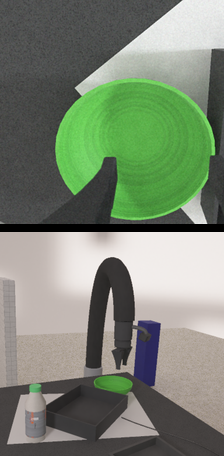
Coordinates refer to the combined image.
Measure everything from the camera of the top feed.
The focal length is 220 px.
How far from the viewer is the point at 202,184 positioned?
8.24 inches

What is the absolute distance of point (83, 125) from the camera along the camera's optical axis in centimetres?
23.7

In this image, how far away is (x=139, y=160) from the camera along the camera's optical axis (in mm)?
259

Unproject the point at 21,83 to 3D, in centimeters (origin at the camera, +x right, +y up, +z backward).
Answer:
(-9.3, 2.9, -25.0)

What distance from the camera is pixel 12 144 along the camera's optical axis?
0.276 m

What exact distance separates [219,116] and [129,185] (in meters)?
0.129

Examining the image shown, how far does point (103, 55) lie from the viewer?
0.230 metres

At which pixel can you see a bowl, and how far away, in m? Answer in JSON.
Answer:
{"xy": [141, 143], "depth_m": 0.251}

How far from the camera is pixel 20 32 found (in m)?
0.233

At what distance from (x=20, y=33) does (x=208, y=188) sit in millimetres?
251

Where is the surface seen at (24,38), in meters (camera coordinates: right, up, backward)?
(-0.084, 0.071, -0.235)

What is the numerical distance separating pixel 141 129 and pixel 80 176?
0.081 m

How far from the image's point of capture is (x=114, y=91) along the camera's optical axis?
21.9 centimetres

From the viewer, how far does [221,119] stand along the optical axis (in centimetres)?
18.9
